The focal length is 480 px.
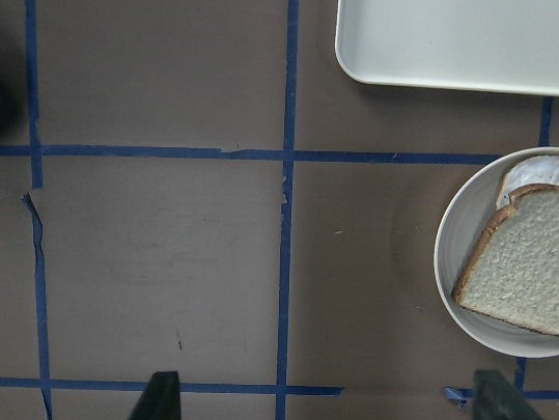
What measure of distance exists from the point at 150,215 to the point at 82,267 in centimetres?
8.2

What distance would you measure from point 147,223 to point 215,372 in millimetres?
158

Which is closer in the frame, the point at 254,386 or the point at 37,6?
the point at 37,6

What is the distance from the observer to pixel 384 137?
418mm

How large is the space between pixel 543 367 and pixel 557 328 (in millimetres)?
51

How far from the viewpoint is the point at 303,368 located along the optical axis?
461 mm

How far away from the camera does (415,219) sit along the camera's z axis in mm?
431

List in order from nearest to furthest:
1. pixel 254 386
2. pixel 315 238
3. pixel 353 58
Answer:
pixel 353 58
pixel 315 238
pixel 254 386

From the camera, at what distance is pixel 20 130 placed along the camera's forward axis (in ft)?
1.39

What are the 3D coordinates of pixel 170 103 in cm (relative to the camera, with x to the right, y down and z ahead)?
(-9.4, -9.3, 41.6)

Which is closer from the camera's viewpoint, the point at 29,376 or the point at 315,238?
the point at 315,238

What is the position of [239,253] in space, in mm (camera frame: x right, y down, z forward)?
(-37, 40, 441)

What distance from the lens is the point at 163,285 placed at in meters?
0.45

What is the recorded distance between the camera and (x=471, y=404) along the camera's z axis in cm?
46.6

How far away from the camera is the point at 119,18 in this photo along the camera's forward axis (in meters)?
0.40

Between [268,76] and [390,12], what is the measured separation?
0.11 metres

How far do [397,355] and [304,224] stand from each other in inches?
6.15

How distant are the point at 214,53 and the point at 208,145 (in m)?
0.08

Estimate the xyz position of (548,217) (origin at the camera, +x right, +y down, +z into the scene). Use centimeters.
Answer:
(22.5, 0.6, 39.9)

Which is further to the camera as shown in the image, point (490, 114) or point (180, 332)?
point (180, 332)

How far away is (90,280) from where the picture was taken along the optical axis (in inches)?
17.65

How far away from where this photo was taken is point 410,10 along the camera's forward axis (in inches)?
15.61

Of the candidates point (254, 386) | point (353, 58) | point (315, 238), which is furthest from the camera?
point (254, 386)
